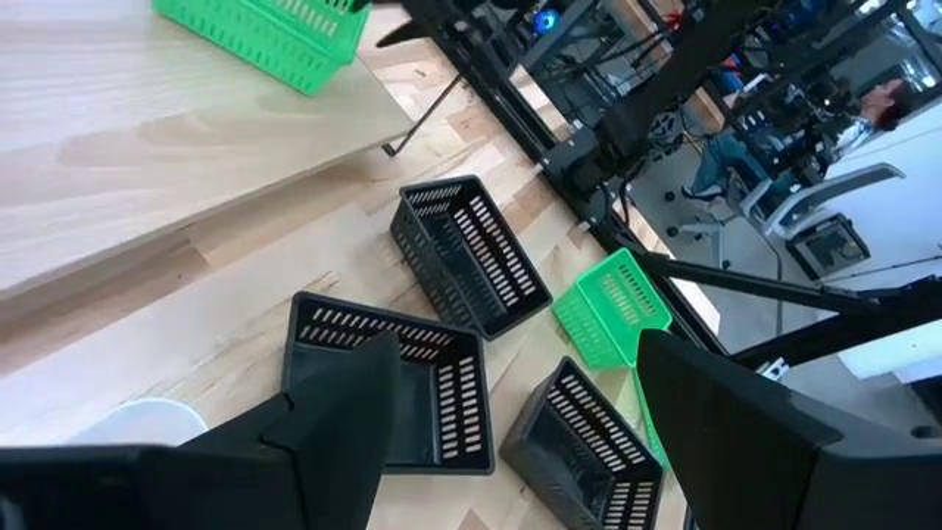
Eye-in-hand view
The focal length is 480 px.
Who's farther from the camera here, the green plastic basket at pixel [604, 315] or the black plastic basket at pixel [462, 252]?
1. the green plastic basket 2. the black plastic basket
1
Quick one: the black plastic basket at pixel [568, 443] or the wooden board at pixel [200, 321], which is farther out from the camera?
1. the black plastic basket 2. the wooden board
1
